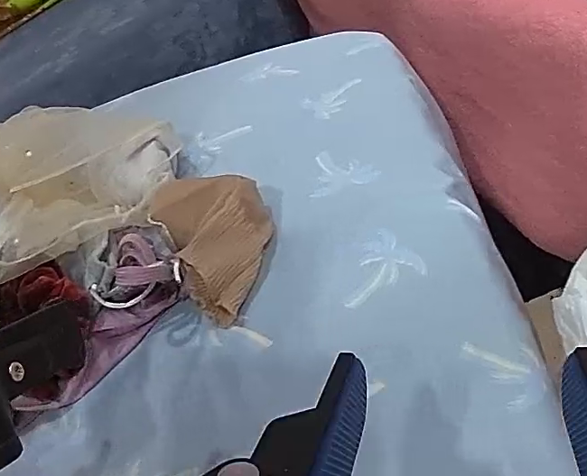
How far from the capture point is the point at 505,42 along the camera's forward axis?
0.406 m

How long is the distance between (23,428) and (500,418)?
0.266 meters

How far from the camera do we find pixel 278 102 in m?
0.436

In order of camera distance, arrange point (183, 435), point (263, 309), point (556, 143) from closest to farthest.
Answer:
point (183, 435) → point (263, 309) → point (556, 143)

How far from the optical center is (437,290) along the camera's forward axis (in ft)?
0.889

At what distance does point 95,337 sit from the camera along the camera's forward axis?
301 millimetres

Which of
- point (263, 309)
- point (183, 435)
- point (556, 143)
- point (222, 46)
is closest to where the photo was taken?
point (183, 435)

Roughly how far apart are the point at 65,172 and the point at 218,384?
166mm

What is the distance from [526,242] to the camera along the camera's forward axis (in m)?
0.508

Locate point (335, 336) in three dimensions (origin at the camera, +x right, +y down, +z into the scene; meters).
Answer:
(0.020, 0.048, 0.272)

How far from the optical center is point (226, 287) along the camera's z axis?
0.974ft

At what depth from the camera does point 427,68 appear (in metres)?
0.519

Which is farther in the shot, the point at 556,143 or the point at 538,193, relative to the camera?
the point at 538,193

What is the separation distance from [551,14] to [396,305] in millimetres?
258

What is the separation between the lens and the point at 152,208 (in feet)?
1.063

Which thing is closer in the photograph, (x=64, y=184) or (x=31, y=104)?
(x=64, y=184)

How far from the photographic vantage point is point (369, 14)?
56.5cm

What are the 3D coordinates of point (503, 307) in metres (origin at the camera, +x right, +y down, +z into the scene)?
(0.100, 0.034, 0.254)

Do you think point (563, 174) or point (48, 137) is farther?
point (563, 174)

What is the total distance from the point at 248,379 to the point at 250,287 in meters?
0.053

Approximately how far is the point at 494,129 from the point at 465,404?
12.64 inches

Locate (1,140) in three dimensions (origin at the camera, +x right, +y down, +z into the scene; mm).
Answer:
(-192, -59, 321)

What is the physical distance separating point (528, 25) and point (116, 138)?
0.310m
